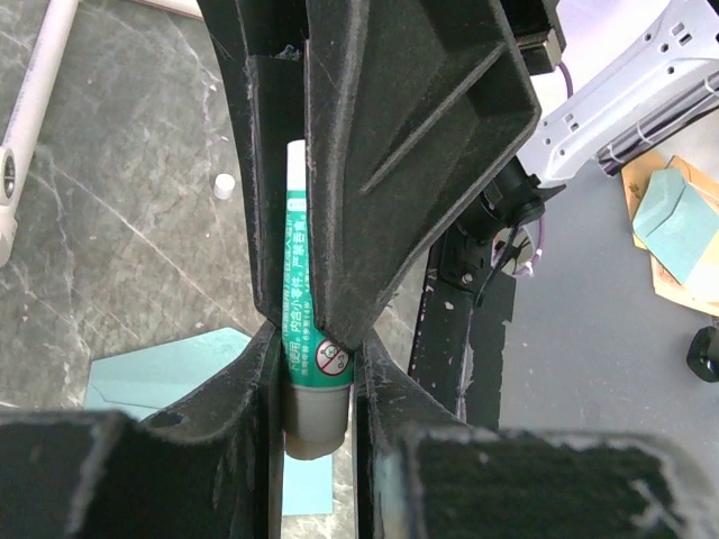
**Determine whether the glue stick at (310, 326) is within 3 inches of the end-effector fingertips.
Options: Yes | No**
Yes

